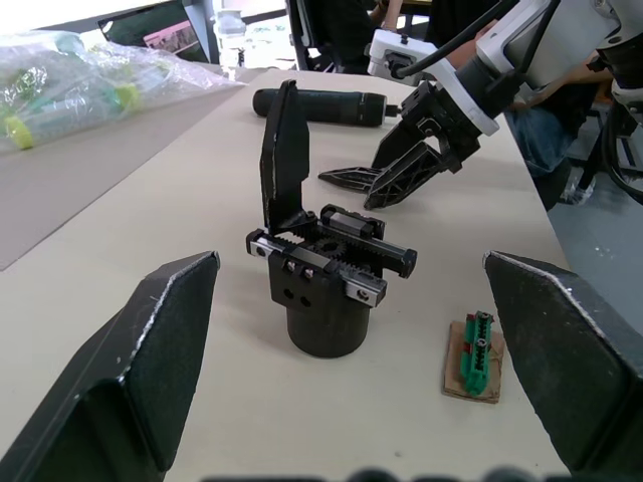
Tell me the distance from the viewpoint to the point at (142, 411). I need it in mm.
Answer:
Its depth is about 62 mm.
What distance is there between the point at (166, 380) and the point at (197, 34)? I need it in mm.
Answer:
Estimated: 1118 mm.
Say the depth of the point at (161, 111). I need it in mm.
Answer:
It's about 548 mm away.
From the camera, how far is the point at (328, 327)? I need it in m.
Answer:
The depth is 0.201 m.
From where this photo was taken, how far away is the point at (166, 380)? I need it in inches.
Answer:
Looks like 2.7 in.
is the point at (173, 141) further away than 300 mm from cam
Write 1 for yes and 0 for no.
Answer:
1
